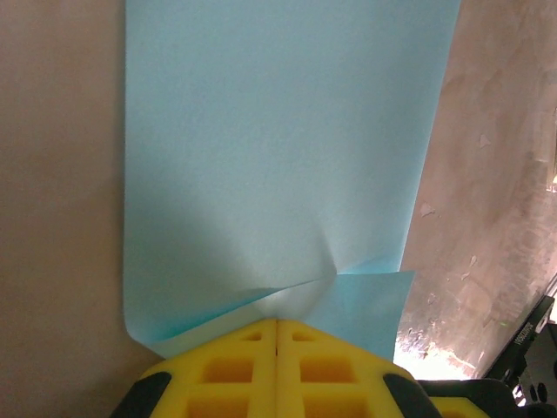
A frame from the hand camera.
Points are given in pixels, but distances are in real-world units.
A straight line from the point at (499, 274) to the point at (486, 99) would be 14.9 centimetres long.
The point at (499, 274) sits 24.2 centimetres from the camera.
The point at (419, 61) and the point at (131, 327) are 10.9 centimetres apart.
